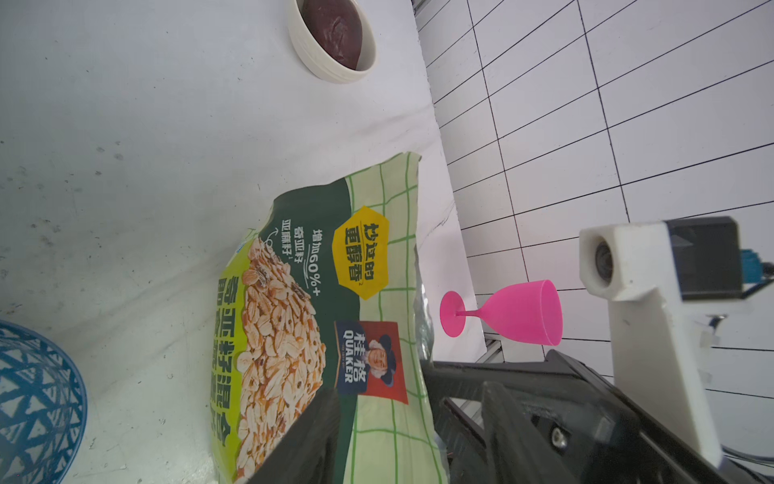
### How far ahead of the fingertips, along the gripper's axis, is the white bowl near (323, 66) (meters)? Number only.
0.304

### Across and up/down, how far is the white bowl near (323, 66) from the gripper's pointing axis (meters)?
0.087 to the left, 0.117 up

